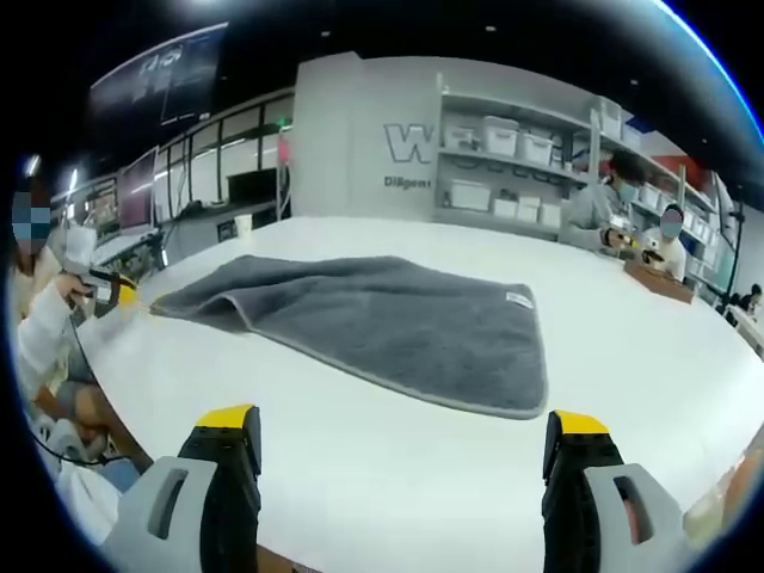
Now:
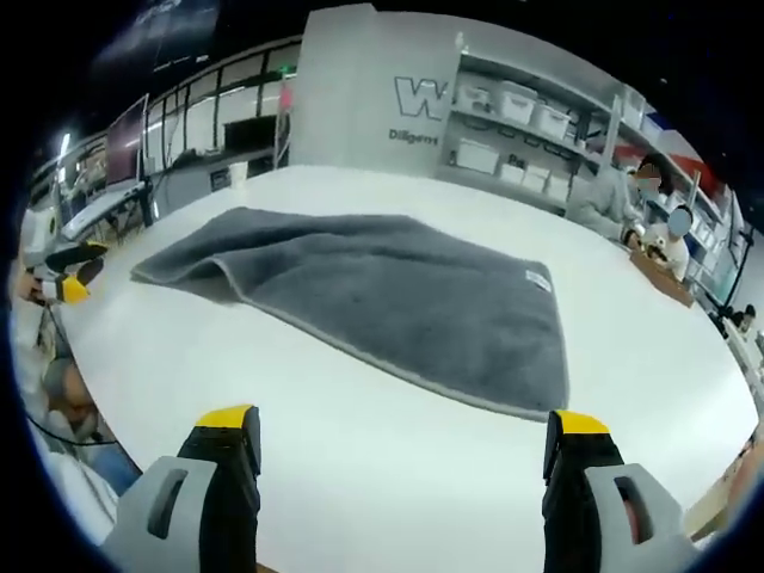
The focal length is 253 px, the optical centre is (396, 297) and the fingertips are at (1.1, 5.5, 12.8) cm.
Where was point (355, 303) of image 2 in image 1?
[350, 330]
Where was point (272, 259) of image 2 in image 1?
[277, 296]
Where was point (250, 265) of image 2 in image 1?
[257, 300]
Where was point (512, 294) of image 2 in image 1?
[493, 313]
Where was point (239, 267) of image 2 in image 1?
[247, 302]
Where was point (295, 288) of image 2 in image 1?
[297, 319]
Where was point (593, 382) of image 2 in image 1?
[578, 383]
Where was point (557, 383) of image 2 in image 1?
[535, 385]
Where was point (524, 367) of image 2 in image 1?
[501, 373]
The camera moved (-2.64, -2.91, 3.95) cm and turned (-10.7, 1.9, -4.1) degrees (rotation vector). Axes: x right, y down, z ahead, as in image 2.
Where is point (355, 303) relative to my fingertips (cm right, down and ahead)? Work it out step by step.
Match in image 1: (350, 330)
Lens distortion: small
Without the rotation = (350, 330) rotated by (10.7, -1.9, 4.1) degrees = (341, 279)
Disparity in y = 279 − 303 = -24 px
Pixels from centre = 279 − 297 = -18 px
Depth = (focal length × move down − pixels from centre × move ahead) ÷ disparity = (253 × (-2.91) − (-18) × 3.95) ÷ (-24) = (-736.23 − (-71.1)) ÷ (-24) = -665.13 ÷ (-24) = 27.7 cm
Right of the camera = (x − centre x) × depth ÷ focal length = (355 − 396) × 27.7 ÷ 253 = -4.5 cm
Down from the camera = (y − centre y) × depth ÷ focal length = (303 − 297) × 27.7 ÷ 253 = 0.7 cm
Offset = (right, down, depth) − fingertips = (-4.5, 0.7, 27.7) − (1.1, 5.5, 12.8) = (-5.6, -4.8, 14.9) cm
Between the fingers? no
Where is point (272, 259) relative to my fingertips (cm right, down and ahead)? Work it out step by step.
Match in image 1: (277, 296)
Lens distortion: too large to triangulate
Depth by eye ≈ 29.7 cm
Right of the camera ≈ -16.0 cm
Down from the camera ≈ -5.0 cm
Offset = (right, down, depth) − fingertips = (-16.0, -5.0, 29.7) − (1.1, 5.5, 12.8) = (-17.1, -10.5, 16.9) cm
Between the fingers? no
